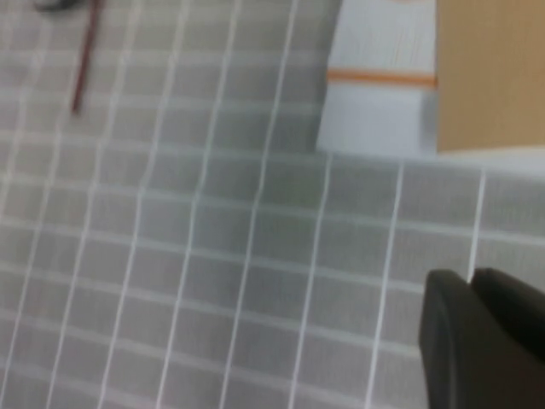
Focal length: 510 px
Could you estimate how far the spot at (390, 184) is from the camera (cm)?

The camera is separated from the spot at (390, 184) by 33.0 cm.

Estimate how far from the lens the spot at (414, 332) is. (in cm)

The distance from the camera to the spot at (414, 332) is 30.8 cm.

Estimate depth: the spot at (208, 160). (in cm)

In this image, the depth of the spot at (208, 160) is roughly 37.6 cm.

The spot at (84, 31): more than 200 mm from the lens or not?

yes

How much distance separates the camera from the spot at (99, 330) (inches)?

Relative to the camera, the spot at (99, 330) sits at a depth of 15.1 in.

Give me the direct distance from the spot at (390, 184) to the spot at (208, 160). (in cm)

The estimated distance from the spot at (208, 160) to the spot at (390, 184) is 13.2 cm.

